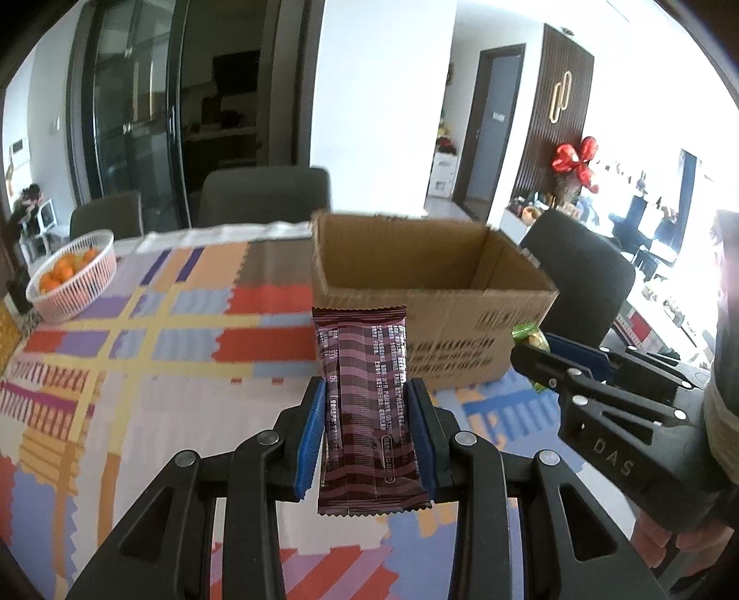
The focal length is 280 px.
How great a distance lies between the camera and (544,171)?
1985 millimetres

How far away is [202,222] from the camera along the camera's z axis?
0.657m

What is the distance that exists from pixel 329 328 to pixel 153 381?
0.973 ft

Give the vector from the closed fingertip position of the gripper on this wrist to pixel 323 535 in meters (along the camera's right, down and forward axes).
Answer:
(-0.037, 0.157, 0.058)

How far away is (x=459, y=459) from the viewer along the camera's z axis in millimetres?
69

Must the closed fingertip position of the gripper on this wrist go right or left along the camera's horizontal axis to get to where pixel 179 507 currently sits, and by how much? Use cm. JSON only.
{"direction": "left", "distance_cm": 4.3}

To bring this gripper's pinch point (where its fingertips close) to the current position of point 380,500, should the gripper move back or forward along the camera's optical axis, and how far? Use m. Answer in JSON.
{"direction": "back", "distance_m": 0.033}

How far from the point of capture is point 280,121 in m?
1.163

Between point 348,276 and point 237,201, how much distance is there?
50.9cm

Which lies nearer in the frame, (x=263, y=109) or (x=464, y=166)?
(x=263, y=109)

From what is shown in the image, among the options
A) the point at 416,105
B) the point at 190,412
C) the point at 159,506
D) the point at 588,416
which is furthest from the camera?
the point at 416,105

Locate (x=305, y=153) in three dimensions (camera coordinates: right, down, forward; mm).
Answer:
(-281, -751, 1155)

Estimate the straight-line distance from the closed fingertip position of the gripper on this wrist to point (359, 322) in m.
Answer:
0.031

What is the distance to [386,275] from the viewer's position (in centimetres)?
36.8

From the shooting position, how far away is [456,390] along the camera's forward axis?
12.72 inches

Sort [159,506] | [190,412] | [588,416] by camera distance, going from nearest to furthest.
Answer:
[159,506] < [588,416] < [190,412]

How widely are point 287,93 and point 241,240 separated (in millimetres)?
1053

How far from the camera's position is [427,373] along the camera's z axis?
11.17 inches

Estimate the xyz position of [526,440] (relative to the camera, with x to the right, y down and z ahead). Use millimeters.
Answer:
(189, 149, 272)

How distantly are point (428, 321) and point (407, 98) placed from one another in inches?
50.84

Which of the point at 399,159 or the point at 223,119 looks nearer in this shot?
the point at 399,159

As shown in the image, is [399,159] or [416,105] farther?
[399,159]

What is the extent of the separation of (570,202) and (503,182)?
0.714m

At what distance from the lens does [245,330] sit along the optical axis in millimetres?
361

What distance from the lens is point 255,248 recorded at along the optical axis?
0.531 meters

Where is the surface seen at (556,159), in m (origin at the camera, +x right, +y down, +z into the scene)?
(1.696, -1.375, 1.824)

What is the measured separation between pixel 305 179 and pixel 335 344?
68.6 cm
